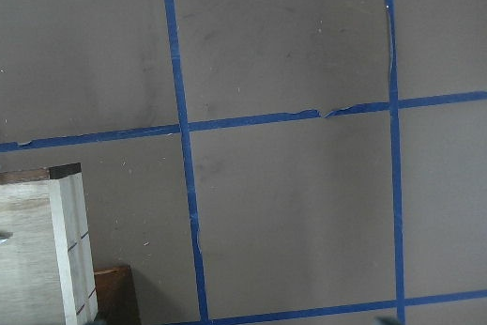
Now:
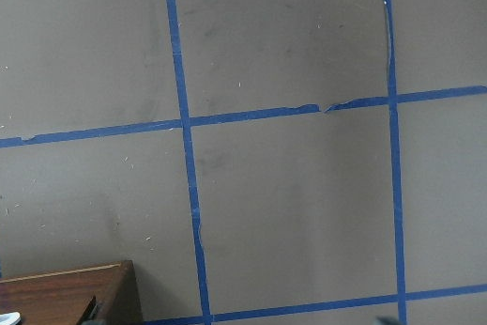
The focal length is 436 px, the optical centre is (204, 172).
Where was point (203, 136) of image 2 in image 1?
[202, 141]
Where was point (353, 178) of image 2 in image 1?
[353, 184]
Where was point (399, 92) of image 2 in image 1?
[400, 97]
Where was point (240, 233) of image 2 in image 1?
[239, 239]
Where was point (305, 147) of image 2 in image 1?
[305, 152]
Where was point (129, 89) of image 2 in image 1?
[127, 94]
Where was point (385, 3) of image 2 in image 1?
[387, 7]
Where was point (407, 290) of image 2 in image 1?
[406, 296]
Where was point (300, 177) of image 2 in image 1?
[300, 182]
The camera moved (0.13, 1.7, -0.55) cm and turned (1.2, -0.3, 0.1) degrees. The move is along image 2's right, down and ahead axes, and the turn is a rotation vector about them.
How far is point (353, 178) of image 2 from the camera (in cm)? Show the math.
Same point in image 1: (353, 184)
Lens distortion: small
Without the rotation = (353, 184) rotated by (-1.2, 0.3, -0.1) degrees = (356, 193)
Parallax in y = 193 − 178 = 15 px
Pixels from centre = 193 − 172 = 21 px
Depth = (focal length × move down − pixels from centre × move ahead) ÷ parallax = (436 × 1.7 − 21 × (-0.55)) ÷ 15 = (741.2 − (-11.55)) ÷ 15 = 752.75 ÷ 15 = 50.2 cm
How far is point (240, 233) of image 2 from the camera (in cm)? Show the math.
Same point in image 1: (239, 239)
Lens distortion: small
Without the rotation = (239, 239) rotated by (-1.2, 0.3, -0.1) degrees = (242, 248)
Parallax in y = 248 − 233 = 15 px
Pixels from centre = 248 − 172 = 76 px
Depth = (focal length × move down − pixels from centre × move ahead) ÷ parallax = (436 × 1.7 − 76 × (-0.55)) ÷ 15 = (741.2 − (-41.8)) ÷ 15 = 783 ÷ 15 = 52.2 cm
